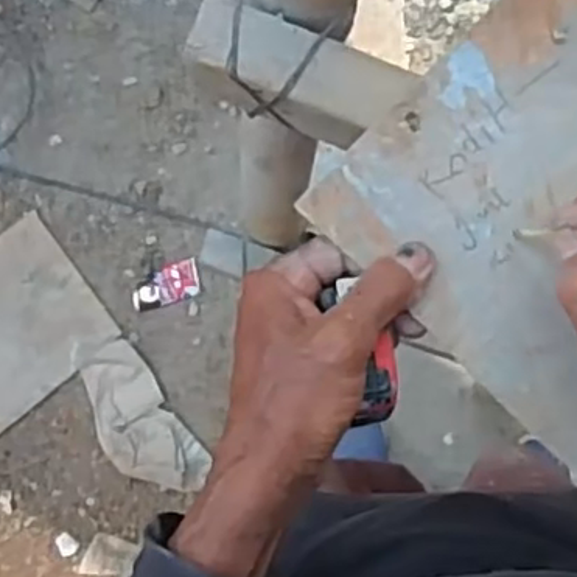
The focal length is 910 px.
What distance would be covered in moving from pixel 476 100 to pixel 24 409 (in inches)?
46.24

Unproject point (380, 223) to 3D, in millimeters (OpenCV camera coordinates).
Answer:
(46, -33, 461)

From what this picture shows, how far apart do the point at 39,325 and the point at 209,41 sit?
108.1 cm

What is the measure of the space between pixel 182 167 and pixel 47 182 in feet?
0.730

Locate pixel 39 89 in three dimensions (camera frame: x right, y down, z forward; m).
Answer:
(-0.410, -0.328, 1.515)

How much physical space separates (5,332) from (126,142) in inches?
14.28

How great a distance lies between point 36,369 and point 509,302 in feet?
3.760

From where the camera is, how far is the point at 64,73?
4.961 ft

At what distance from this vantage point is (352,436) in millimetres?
1417

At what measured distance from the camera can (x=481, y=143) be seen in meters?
0.458

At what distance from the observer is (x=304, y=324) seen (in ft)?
1.424

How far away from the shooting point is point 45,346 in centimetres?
147.6

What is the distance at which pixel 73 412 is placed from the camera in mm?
1475

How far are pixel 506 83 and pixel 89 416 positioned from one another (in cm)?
114.3

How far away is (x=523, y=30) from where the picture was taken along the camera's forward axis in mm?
457

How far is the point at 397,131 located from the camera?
1.515 feet

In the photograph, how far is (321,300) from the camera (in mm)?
458

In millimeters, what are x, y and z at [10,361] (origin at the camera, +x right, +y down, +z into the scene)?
(-446, 117, 1472)
